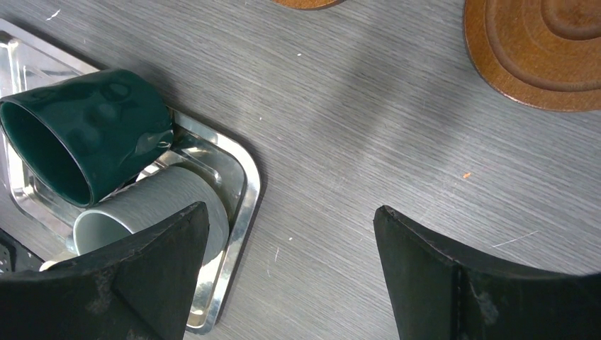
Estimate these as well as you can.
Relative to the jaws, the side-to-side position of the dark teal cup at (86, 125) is 142 millimeters left.
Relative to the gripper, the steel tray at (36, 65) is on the left.
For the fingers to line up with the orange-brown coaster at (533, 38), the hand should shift 126 millimeters right.
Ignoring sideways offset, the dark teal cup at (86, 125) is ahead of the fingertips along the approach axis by 79 millimeters.
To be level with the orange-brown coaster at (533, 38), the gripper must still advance 72 millimeters.
